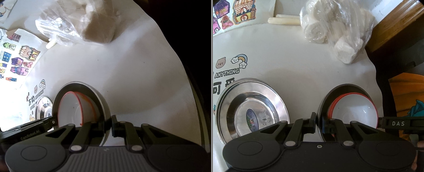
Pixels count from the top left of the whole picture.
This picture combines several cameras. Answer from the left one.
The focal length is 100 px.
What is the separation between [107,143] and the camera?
0.196 metres

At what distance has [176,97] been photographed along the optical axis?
0.486ft

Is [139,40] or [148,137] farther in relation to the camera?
[139,40]

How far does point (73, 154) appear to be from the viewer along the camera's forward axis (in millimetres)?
47

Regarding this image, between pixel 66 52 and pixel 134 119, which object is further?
pixel 66 52

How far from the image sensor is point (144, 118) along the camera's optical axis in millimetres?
170

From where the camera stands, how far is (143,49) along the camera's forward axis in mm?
187

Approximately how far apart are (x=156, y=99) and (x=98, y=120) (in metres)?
0.107

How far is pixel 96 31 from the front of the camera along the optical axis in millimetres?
185

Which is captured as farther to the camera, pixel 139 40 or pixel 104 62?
pixel 104 62

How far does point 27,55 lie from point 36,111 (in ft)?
0.837

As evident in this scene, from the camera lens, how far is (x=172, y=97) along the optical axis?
0.151 meters

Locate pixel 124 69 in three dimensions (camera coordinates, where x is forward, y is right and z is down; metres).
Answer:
(0.203, 0.038, -0.033)

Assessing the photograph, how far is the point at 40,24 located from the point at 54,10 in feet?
0.214

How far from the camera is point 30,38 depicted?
11.47 inches

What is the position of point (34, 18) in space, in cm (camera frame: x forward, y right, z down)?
(23.0, -23.7, -23.2)

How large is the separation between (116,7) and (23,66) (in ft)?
1.599
